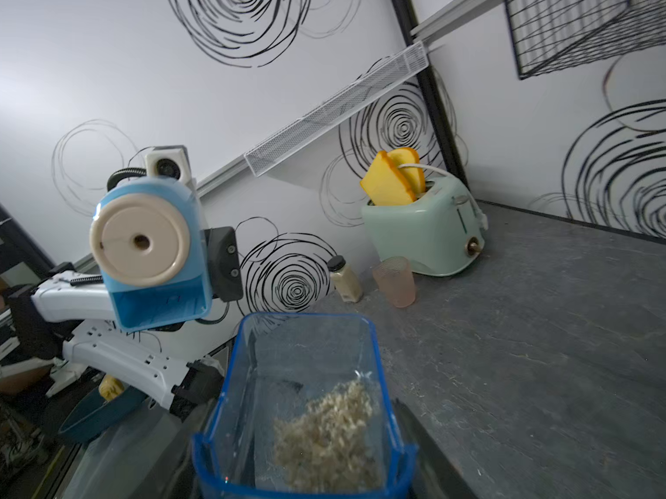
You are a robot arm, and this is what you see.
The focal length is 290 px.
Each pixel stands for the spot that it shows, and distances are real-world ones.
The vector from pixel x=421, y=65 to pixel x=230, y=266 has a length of 63.5 centimeters.
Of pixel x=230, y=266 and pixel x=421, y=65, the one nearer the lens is pixel x=230, y=266.
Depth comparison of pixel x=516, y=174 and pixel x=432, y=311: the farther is pixel x=516, y=174.
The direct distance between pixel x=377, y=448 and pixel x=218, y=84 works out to 74.8 centimeters.
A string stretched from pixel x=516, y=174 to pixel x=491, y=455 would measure 56.1 centimeters.
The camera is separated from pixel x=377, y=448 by 7.8 centimeters.
